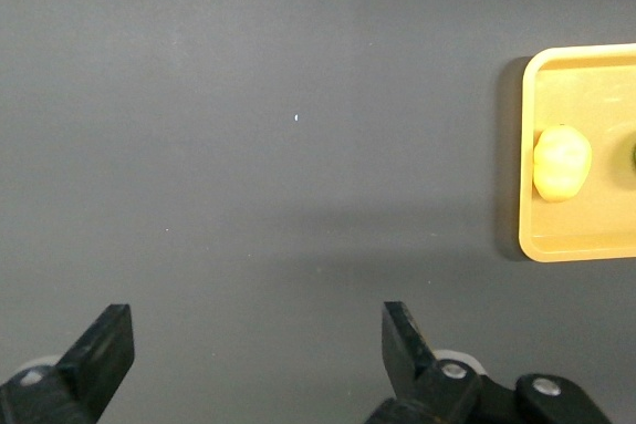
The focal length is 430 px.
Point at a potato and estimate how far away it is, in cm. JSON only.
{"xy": [561, 162], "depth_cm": 48.4}
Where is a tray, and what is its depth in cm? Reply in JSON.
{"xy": [580, 248], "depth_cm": 53.4}
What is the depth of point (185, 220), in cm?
54.9
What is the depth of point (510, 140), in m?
0.541
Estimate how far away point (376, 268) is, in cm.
56.2
